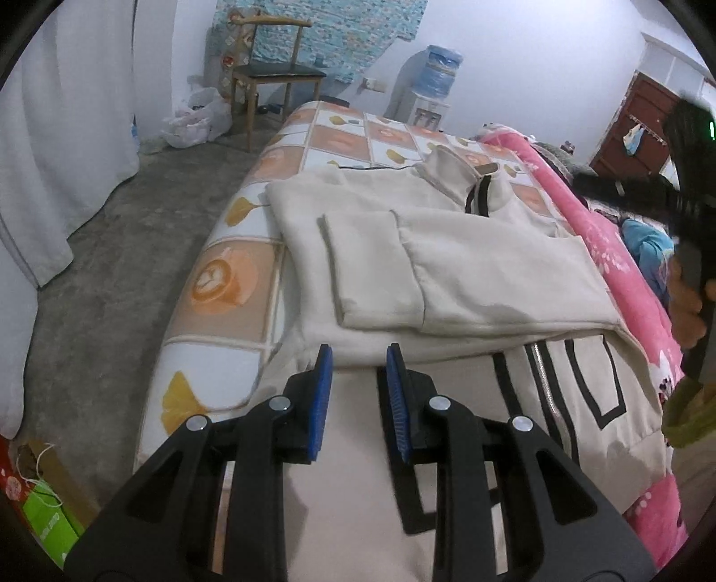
**Question:** Estimate depth: the surface at x=214, y=439.
1: 4.1 cm
2: 6.0 cm
**Answer:** 2: 6.0 cm

**Question:** Next, the distance between the surface at x=564, y=162 and the surface at x=207, y=93.
1: 182.2 cm
2: 119.2 cm
3: 278.4 cm
4: 78.0 cm
**Answer:** 1: 182.2 cm

**Question:** depth from camera for the surface at x=278, y=456
1: 23.1 cm
2: 11.7 cm
3: 45.6 cm
4: 5.9 cm
**Answer:** 4: 5.9 cm

**Question:** What's the camera's distance to the surface at x=169, y=412?
1: 13.4 cm
2: 22.6 cm
**Answer:** 1: 13.4 cm

